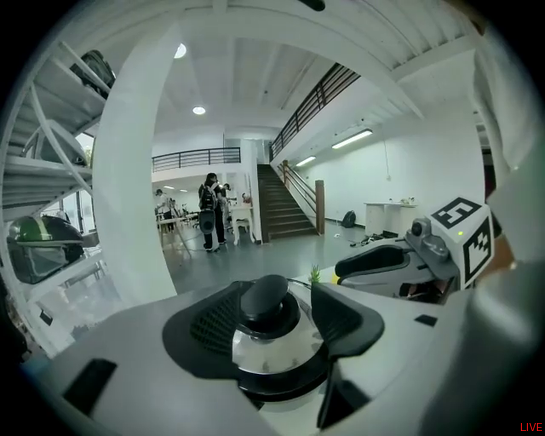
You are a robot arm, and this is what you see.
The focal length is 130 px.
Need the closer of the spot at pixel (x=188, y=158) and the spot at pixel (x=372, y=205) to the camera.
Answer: the spot at pixel (x=372, y=205)
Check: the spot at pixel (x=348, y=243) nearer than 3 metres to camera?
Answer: yes
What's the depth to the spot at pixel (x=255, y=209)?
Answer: around 2.53 metres
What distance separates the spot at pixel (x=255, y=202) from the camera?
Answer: around 2.50 metres
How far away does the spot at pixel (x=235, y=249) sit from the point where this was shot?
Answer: around 2.42 metres
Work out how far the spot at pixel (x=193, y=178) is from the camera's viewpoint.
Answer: around 5.26 metres
